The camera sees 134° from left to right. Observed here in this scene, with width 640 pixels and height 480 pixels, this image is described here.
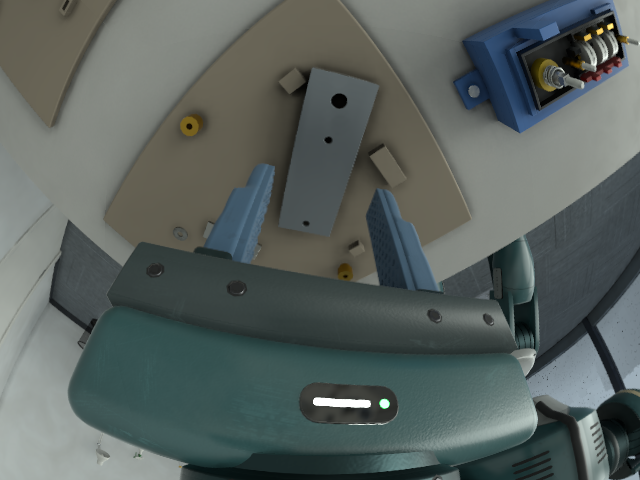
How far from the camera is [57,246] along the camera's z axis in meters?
1.218

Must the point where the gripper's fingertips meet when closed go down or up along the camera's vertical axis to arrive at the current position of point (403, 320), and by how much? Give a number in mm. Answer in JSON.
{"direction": "down", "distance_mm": 47}

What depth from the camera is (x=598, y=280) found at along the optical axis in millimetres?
1511

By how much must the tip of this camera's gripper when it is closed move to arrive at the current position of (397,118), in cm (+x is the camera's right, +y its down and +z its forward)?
(5.0, -5.4, 1.4)

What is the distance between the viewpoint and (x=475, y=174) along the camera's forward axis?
0.642 ft

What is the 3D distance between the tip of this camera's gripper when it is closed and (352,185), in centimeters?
5.4

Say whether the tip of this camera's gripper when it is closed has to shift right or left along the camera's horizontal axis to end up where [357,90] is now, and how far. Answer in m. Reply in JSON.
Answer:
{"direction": "right", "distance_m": 0.020}

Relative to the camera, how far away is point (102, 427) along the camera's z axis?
29 mm

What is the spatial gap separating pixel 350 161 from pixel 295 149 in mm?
36

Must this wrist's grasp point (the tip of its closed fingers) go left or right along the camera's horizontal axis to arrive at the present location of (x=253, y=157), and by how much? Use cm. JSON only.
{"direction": "left", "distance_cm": 4.8}

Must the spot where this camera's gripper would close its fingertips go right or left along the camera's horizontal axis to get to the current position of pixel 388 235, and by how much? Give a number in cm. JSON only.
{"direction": "right", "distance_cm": 2.9}

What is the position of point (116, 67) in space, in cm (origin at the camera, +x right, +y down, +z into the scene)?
(-15.3, -13.0, 13.7)

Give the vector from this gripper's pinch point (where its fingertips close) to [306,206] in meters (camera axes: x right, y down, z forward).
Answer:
(-0.011, 0.003, 0.043)

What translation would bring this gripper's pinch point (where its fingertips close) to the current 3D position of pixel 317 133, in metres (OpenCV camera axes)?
(-0.003, -0.038, 0.009)

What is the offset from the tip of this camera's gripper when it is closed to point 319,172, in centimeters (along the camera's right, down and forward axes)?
(-0.2, -1.8, 2.6)

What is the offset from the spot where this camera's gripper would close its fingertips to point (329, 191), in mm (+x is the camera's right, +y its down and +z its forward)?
(5, -6, 35)

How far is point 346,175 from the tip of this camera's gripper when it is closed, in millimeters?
35

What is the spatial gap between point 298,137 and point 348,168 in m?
0.038

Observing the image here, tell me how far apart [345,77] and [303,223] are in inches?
4.46

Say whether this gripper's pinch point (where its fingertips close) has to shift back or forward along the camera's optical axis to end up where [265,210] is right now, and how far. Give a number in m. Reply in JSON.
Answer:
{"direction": "back", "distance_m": 0.018}
